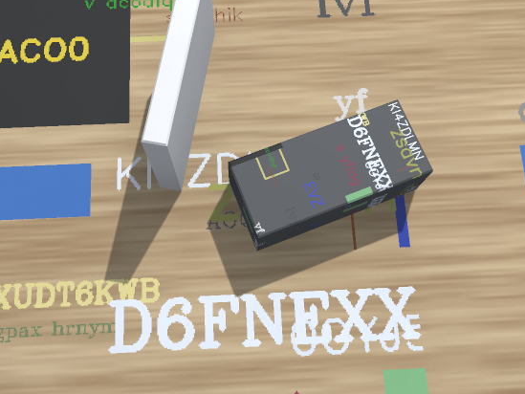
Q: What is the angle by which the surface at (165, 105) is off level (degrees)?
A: 0 degrees
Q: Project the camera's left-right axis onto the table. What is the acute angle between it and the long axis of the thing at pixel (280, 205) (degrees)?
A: 22 degrees
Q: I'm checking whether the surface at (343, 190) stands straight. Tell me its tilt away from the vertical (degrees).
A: 90 degrees
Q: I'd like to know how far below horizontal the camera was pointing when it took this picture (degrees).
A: 75 degrees
